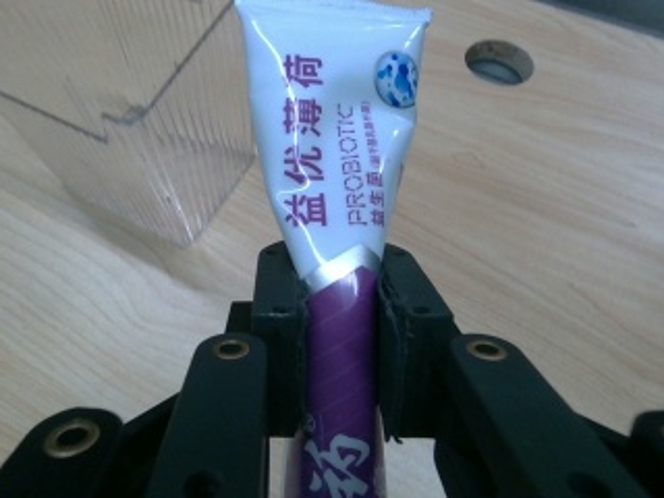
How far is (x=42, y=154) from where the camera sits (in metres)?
0.23

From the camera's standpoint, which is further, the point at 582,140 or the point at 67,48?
the point at 582,140

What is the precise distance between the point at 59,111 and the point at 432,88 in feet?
0.80

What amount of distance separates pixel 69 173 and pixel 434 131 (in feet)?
0.74

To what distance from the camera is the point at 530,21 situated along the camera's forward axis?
1.201ft

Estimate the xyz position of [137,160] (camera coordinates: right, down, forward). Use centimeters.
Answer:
(-8.0, -3.6, 17.9)

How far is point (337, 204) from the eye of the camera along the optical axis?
0.286ft

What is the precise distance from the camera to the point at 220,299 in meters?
0.24

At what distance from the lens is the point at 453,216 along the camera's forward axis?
275mm

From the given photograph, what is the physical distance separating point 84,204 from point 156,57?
0.10 metres

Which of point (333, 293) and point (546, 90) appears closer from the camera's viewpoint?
point (333, 293)

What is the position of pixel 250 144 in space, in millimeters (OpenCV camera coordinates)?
(-49, -62, 266)

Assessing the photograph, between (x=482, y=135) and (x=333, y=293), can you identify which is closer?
(x=333, y=293)

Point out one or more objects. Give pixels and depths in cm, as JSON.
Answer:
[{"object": "toothpaste tube", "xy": [341, 187], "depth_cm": 8.7}]

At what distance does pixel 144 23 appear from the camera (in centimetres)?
23.6

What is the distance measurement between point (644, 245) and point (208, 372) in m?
0.29

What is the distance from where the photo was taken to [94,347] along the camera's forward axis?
0.22 meters

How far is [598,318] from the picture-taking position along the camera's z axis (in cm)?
25.0
